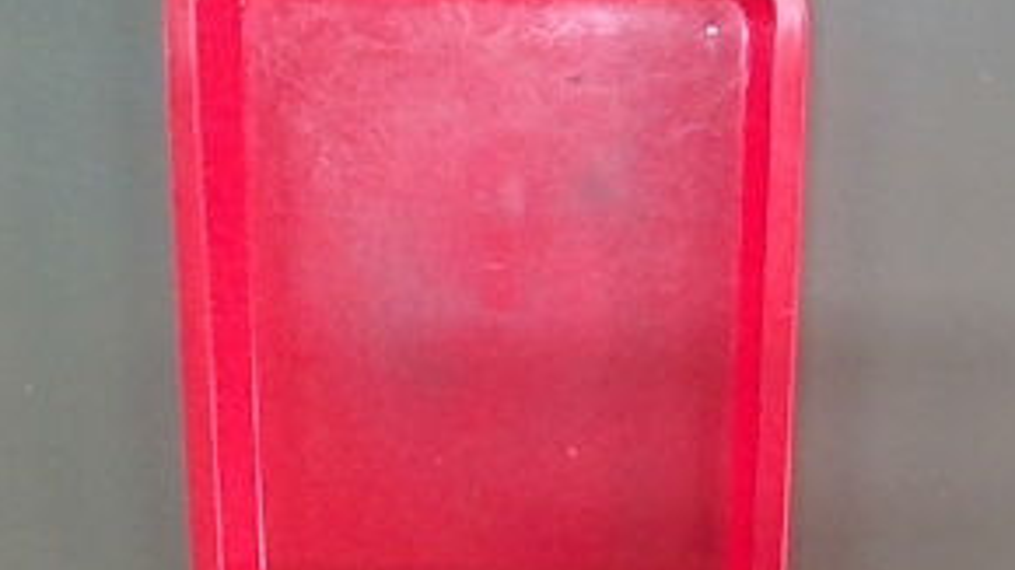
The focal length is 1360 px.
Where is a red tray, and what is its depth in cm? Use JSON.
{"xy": [491, 162], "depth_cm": 59.2}
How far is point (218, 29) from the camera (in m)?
0.565
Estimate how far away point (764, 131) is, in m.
0.571
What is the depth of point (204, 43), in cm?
56.1
